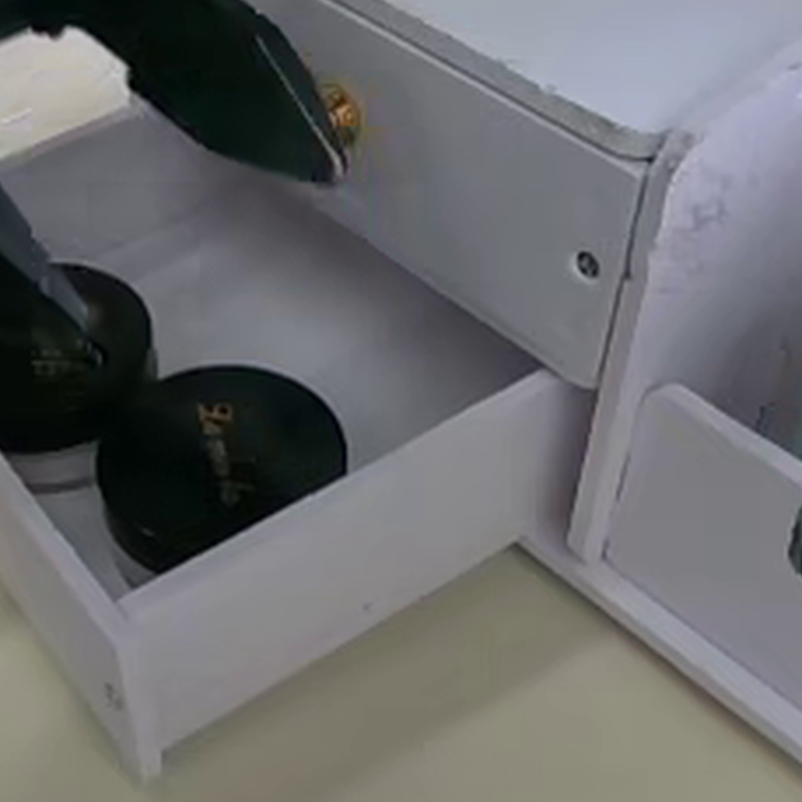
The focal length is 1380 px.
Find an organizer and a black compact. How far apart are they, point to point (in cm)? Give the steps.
Organizer: pixel (656, 22), depth ≈ 25.4 cm
Black compact: pixel (211, 446), depth ≈ 29.4 cm
Gap in the image plane ≈ 11.4 cm
Depth gap = 29.4 - 25.4 = 4.0 cm
Straight-line distance = sqrt(gap in the image plane^2 + depth gap^2) = sqrt(11.4^2 + 4.0^2) = 12.1 cm
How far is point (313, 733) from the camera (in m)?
0.285
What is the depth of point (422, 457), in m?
0.267
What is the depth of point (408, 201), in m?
0.280
